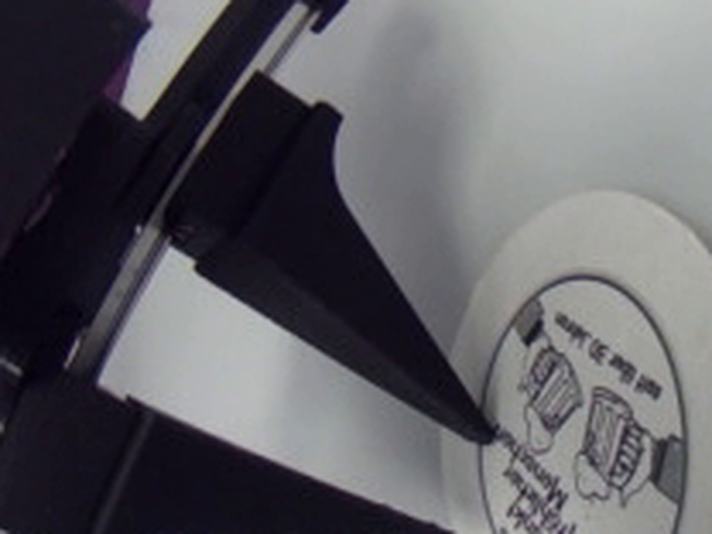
- the surface at (296,504) camera distance (millimeters): 142
- distance camera to the surface at (587,422) (millimeters): 146
- the surface at (624,97) z distance from camera (millimeters): 150
- measured depth of the surface at (344,504) (millimeters): 149
- the surface at (467,309) depth beyond the surface at (645,49) (millimeters): 41
- the surface at (412,484) distance from viewpoint (millimeters): 204
- Euclidean distance the surface at (645,49) to the surface at (587,422) (millimeters): 77
